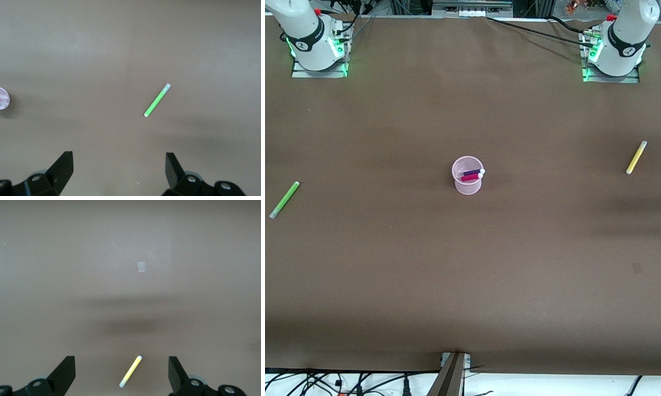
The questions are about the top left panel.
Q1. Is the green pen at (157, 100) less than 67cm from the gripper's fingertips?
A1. Yes.

